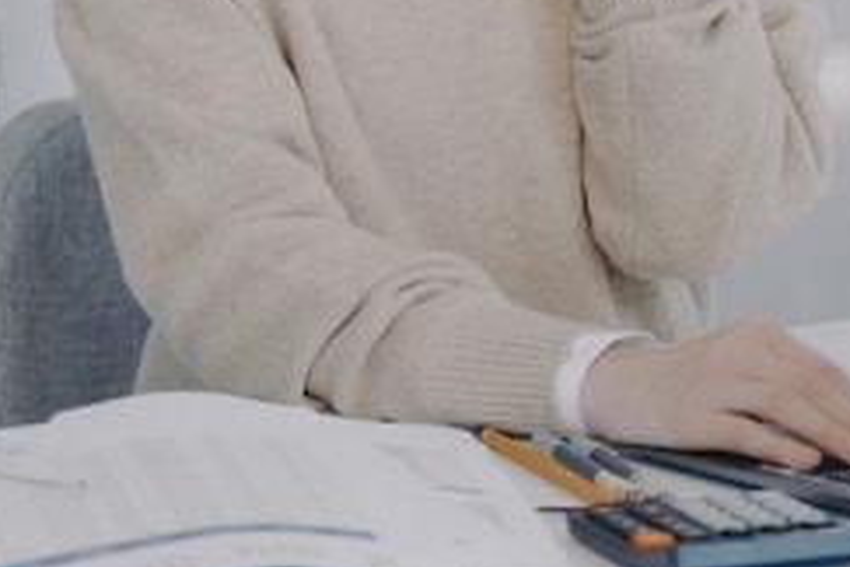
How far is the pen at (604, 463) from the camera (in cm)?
229.0
